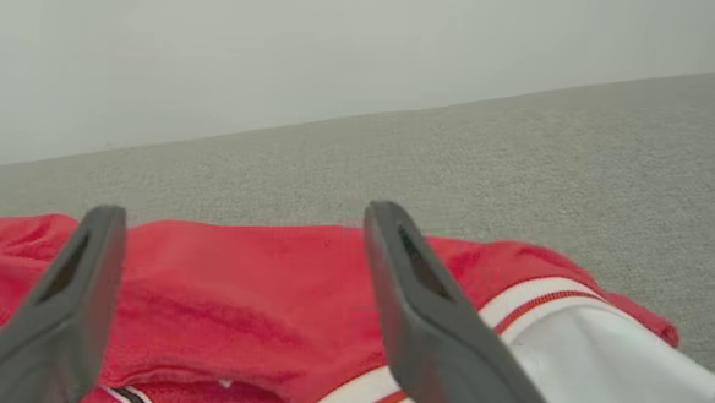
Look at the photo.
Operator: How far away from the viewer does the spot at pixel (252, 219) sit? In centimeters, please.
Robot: The spot at pixel (252, 219) sits about 35.5 cm away.
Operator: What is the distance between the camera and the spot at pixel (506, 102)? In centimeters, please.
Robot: About 51.0 cm from the camera.
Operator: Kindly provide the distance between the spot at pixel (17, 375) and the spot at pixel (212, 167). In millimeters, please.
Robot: Roughly 368 mm.
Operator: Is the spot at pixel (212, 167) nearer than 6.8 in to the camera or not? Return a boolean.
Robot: false
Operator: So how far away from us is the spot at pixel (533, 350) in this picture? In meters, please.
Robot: Estimated at 0.216 m.
